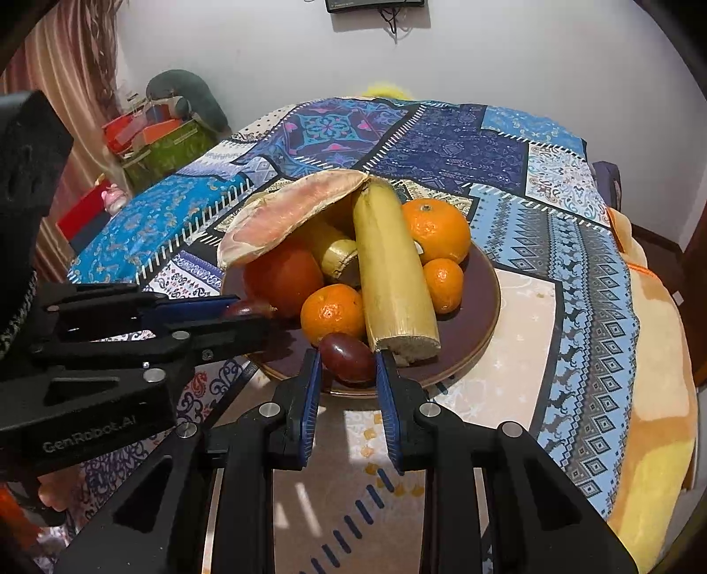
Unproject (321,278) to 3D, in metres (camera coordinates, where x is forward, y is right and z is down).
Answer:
(0.164, -0.014, -0.008)

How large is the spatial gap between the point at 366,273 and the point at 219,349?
8.0cm

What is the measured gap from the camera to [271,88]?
105.6cm

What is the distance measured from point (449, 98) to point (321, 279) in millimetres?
1207

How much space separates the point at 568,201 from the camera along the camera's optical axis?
0.24 meters

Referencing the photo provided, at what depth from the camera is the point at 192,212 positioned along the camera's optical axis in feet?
0.86

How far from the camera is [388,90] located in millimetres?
957

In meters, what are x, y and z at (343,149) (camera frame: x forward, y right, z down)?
(0.362, -0.003, -0.210)

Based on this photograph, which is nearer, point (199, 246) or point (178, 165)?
point (199, 246)

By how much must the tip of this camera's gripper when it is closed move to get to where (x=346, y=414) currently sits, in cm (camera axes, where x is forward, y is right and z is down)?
(0.7, -0.1, 2.9)

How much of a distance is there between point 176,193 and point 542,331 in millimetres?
438

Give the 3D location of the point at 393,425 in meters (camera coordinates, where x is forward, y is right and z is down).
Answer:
(0.074, 0.014, 0.040)

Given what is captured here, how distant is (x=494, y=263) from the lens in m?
0.20

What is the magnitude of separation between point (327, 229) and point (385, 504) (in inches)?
6.57

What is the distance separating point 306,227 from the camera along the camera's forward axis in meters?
0.17

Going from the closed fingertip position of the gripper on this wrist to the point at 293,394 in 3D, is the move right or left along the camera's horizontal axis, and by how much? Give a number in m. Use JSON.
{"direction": "left", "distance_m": 0.019}

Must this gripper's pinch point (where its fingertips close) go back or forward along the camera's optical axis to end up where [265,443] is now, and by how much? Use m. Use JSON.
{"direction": "back", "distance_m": 0.064}

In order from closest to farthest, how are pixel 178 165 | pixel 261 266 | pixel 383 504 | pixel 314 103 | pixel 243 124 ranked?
pixel 383 504, pixel 261 266, pixel 314 103, pixel 178 165, pixel 243 124

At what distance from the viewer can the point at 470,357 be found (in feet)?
0.42

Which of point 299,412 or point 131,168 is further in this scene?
point 131,168

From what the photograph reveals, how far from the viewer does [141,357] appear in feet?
0.23

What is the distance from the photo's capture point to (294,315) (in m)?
0.16

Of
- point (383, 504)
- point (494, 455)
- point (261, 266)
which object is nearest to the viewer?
point (494, 455)

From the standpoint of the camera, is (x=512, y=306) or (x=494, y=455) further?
(x=512, y=306)

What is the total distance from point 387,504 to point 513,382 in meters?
0.10

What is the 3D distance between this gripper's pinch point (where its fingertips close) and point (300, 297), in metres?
0.05

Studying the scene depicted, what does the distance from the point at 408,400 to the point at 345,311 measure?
0.06 m
